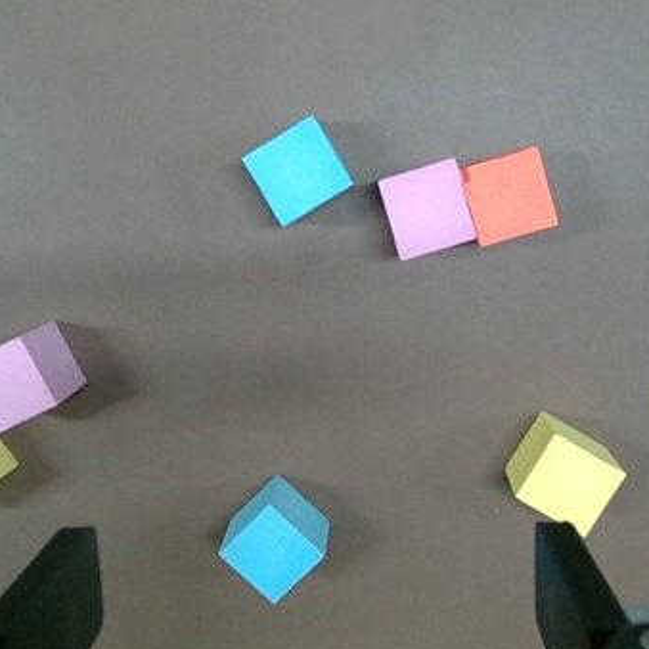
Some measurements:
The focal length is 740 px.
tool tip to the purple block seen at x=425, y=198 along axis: 39 centimeters.
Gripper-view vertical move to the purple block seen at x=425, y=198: Up.
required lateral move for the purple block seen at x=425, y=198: Right.
